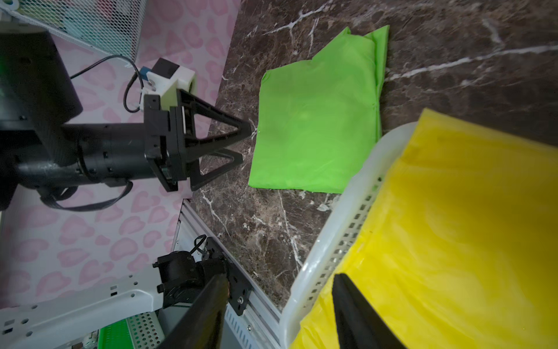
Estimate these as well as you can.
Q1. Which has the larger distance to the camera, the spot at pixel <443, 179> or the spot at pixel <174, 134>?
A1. the spot at pixel <174, 134>

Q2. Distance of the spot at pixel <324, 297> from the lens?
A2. approx. 0.202 meters

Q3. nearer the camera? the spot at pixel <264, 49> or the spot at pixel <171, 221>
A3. the spot at pixel <264, 49>

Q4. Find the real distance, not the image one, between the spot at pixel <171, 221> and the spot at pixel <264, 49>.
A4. approx. 0.590 meters

